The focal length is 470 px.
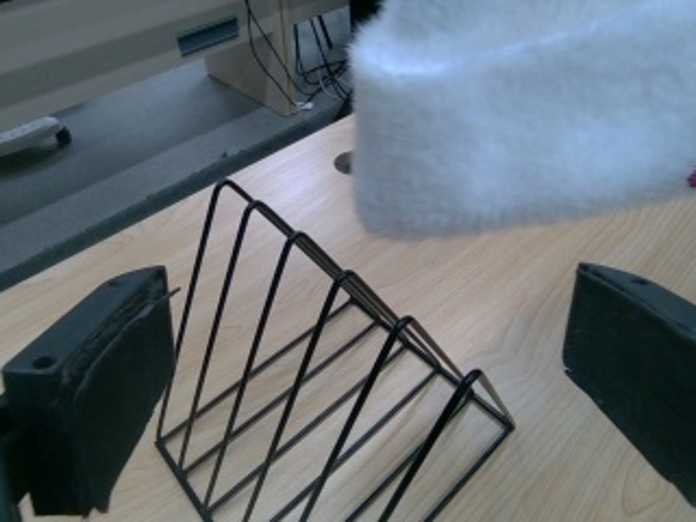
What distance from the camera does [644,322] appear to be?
0.077 meters

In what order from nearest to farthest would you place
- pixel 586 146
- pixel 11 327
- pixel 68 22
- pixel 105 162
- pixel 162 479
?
pixel 586 146 < pixel 162 479 < pixel 11 327 < pixel 68 22 < pixel 105 162

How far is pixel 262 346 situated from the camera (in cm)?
37.7

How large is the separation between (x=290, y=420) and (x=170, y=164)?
4.697 ft

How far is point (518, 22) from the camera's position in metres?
0.154

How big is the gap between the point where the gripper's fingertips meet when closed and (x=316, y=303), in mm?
297

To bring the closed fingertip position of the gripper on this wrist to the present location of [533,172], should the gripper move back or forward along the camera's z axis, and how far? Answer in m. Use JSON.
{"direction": "forward", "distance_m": 0.060}

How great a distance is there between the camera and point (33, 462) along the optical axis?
6.1 centimetres

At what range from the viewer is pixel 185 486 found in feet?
0.983

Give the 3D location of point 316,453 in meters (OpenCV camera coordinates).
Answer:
(-0.022, 0.130, 0.318)

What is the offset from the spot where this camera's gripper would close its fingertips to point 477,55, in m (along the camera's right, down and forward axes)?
(0.039, -0.073, 0.039)

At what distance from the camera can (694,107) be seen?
173 millimetres

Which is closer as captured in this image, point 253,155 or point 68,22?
point 68,22

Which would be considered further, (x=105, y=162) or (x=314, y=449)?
(x=105, y=162)

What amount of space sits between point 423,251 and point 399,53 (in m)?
0.313

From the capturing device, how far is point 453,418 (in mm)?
336

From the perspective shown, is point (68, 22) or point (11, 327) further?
point (68, 22)

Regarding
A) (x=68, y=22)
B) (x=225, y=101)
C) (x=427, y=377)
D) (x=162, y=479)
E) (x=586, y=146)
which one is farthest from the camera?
(x=225, y=101)

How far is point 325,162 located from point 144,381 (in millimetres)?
496

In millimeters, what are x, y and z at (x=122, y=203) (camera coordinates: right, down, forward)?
(-706, -180, 1433)

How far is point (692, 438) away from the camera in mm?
70

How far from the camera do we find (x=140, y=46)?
1287 millimetres

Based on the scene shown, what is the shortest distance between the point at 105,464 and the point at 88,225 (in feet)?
4.926

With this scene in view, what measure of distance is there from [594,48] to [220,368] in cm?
31.3

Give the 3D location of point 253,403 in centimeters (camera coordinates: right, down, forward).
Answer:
(-7.0, 10.5, 34.3)

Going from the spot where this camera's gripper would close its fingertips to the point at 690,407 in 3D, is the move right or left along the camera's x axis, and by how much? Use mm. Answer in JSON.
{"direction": "right", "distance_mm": 46}

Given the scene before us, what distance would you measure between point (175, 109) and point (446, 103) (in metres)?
1.902
